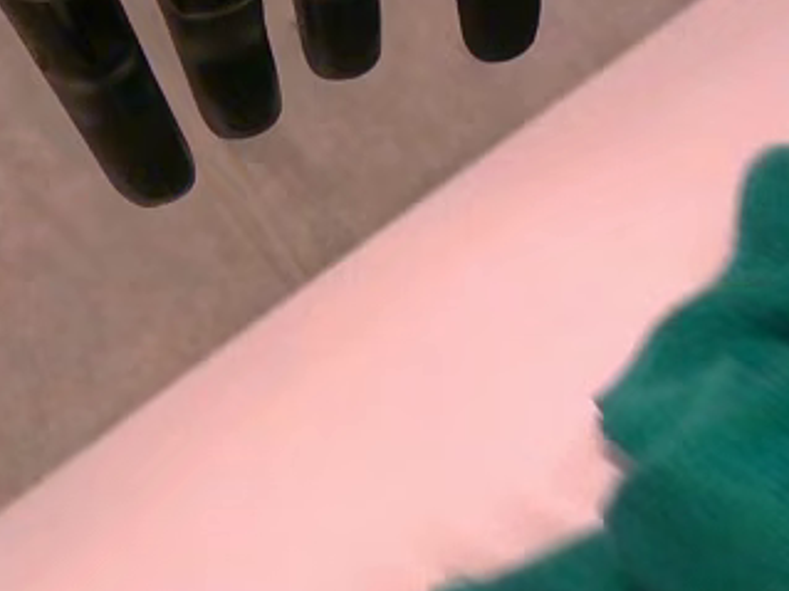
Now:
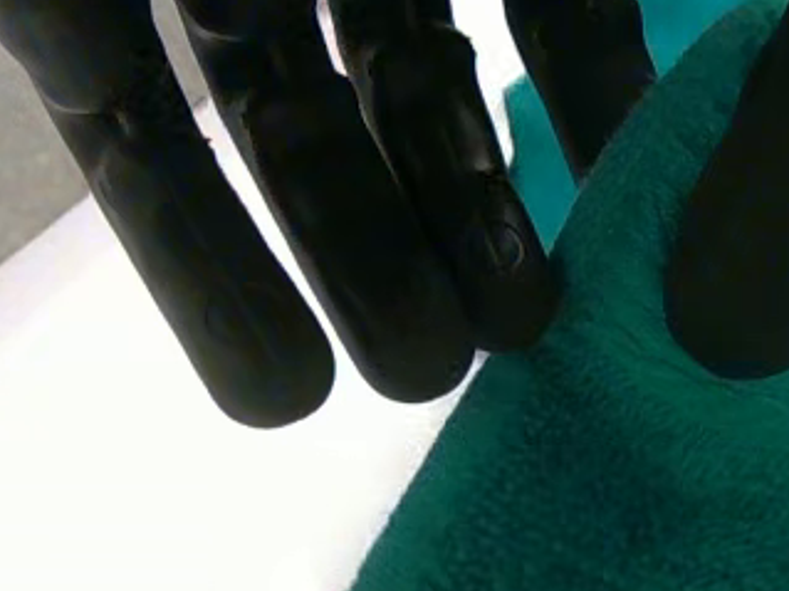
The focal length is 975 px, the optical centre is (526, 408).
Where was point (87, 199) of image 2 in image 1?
out of view
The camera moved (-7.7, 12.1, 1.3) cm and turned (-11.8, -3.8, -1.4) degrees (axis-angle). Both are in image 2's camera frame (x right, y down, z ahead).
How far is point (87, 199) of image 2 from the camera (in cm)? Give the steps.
Match in image 1: out of view, so can't triangulate
Depth by eye ≈ 64.8 cm
